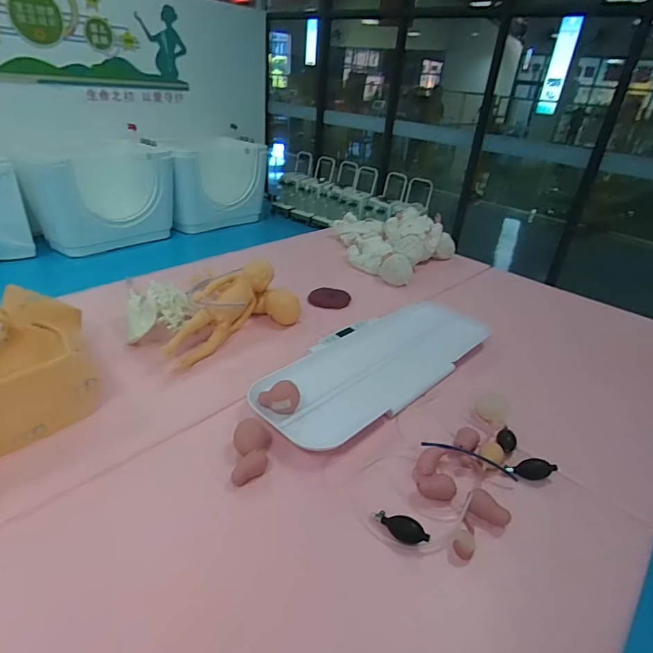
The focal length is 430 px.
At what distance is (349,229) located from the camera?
189.6 cm

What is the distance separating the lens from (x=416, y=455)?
0.879m

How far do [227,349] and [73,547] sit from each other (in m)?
0.603

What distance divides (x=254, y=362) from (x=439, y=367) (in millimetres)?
492

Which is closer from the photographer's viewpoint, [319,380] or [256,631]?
[256,631]

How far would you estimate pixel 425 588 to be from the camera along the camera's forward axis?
27.26 inches

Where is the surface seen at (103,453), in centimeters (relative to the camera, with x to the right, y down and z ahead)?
(-43.8, 25.0, 84.6)

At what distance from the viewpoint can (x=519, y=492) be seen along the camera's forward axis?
0.836 metres

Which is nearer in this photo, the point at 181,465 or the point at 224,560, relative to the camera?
the point at 224,560

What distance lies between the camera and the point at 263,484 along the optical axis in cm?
79.6

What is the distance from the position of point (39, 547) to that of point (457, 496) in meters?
0.707

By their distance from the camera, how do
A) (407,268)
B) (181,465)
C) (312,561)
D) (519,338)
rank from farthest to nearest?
(407,268) → (519,338) → (181,465) → (312,561)

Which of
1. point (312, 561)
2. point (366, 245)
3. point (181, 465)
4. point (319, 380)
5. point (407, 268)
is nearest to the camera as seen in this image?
point (312, 561)

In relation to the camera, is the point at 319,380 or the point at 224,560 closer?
the point at 224,560

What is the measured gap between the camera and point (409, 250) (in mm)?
1686

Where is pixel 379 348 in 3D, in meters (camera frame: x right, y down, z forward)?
(0.143, 0.059, 1.163)

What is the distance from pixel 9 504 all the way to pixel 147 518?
25.5cm

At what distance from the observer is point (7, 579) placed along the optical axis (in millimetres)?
609

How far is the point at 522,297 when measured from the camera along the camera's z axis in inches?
57.98

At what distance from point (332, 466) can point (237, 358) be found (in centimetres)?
43.3

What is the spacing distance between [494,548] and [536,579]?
82 millimetres

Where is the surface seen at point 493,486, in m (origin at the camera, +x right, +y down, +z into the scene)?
(0.328, 0.314, 0.846)

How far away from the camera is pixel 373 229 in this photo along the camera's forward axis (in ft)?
6.121
